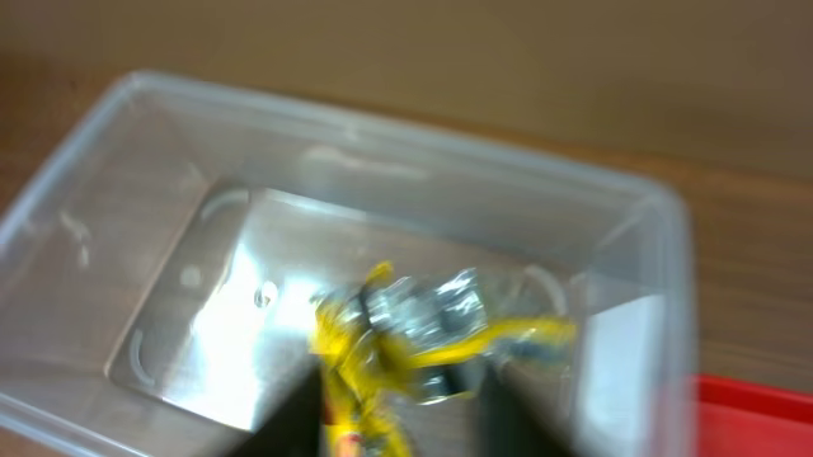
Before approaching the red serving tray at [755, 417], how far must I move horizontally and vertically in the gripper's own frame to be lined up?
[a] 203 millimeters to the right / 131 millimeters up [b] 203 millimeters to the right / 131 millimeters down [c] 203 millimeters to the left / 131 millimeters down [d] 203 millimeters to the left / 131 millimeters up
b
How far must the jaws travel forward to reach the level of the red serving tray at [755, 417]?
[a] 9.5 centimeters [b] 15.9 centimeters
a
